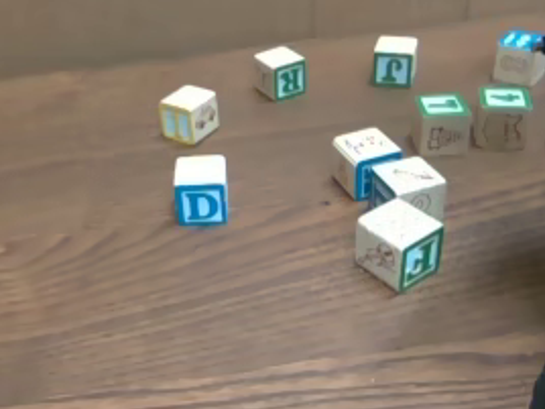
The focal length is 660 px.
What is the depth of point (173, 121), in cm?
47.3
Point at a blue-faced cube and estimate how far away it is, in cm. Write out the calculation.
Pixel: (367, 147)
Endpoints: (339, 182), (379, 133)
Span in the image = sqrt((379 - 339)**2 + (182 - 133)**2) = 63 px
Actual span ~ 3.8 cm
Distance from the camera = focal length * actual span / span in the image = 660 * 3.8 / 63 = 39.8 cm
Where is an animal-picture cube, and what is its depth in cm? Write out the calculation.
Pixel: (190, 106)
Endpoints: (161, 114), (218, 114)
Span in the image = 218 - 161 = 57 px
Actual span ~ 4.1 cm
Distance from the camera = focal length * actual span / span in the image = 660 * 4.1 / 57 = 47.5 cm
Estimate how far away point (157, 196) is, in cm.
42.3
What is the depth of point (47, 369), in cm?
31.2
